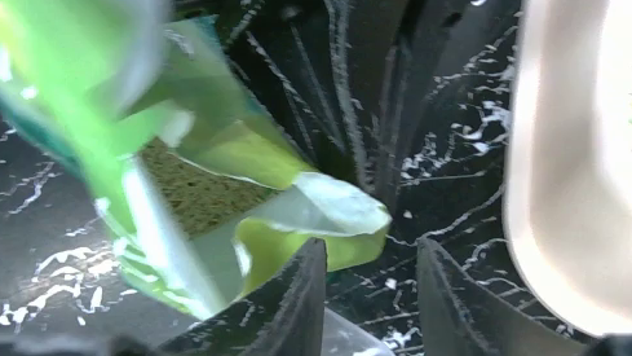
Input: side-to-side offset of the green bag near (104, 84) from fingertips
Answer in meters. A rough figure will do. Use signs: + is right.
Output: -0.07
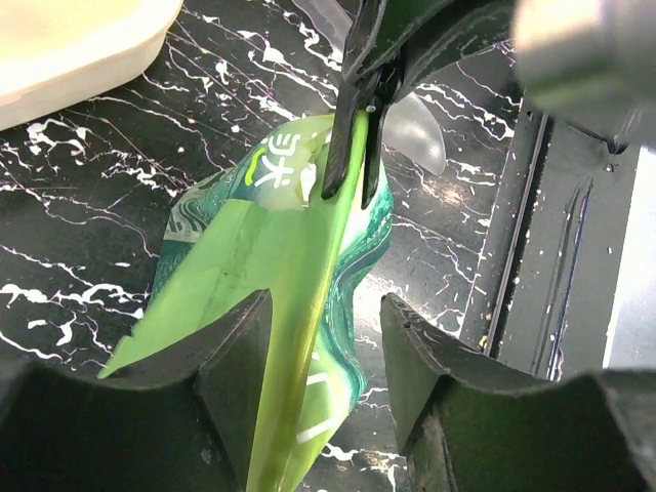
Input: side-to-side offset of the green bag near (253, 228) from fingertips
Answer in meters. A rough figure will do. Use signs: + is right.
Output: -0.03
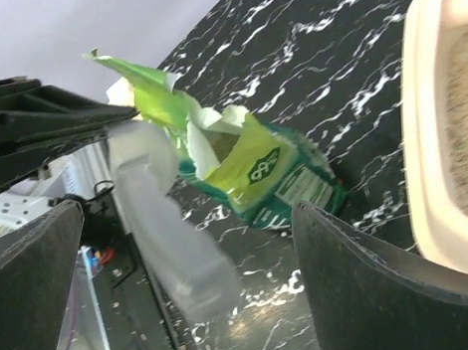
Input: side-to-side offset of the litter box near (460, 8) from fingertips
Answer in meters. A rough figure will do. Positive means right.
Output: +0.28
